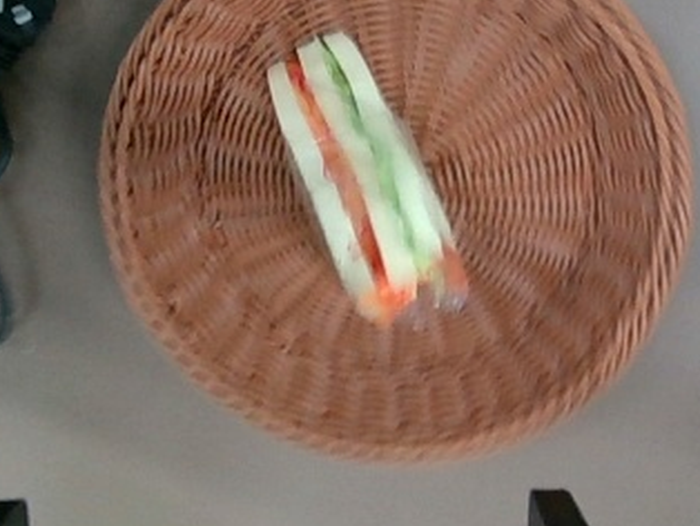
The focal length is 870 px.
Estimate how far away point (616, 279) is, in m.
0.455
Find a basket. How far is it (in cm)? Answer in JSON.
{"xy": [576, 88], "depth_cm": 44.3}
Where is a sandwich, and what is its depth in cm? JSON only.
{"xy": [362, 179], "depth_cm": 40.3}
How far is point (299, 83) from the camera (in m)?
0.432
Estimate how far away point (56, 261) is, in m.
0.504
